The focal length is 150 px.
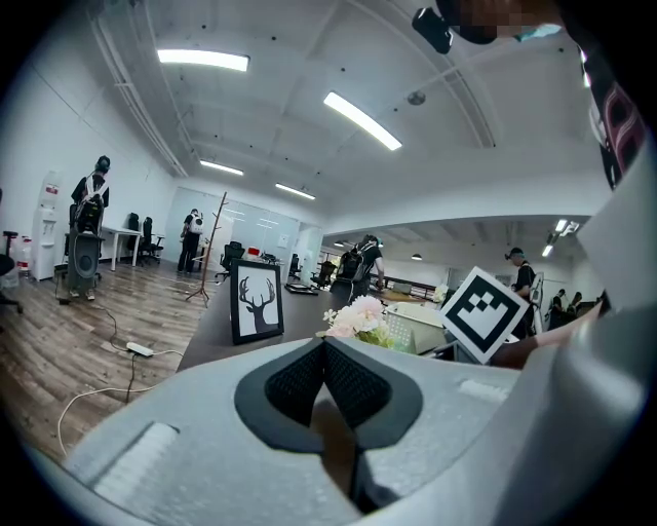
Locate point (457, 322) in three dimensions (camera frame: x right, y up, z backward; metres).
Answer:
(0.121, -0.057, -0.111)

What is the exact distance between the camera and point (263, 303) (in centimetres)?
40.1

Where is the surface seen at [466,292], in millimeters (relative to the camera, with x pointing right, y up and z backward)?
(134, -30, -115)

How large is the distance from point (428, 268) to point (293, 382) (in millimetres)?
5211

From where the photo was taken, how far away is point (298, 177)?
4.547 m

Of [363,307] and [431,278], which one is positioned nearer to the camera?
[363,307]

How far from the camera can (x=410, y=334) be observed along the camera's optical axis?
328 millimetres

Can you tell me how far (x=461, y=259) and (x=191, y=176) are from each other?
8343 millimetres

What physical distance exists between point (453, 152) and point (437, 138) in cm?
41.4

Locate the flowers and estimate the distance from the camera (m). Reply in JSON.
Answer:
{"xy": [357, 318], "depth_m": 0.208}

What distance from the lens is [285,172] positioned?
4344 millimetres

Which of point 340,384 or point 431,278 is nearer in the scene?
point 340,384

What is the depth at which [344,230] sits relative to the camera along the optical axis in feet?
15.522

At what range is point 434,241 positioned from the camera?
13.663 ft

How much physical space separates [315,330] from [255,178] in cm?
546.0

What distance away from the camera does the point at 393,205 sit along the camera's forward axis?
321.4 centimetres

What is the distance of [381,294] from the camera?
199.9 cm
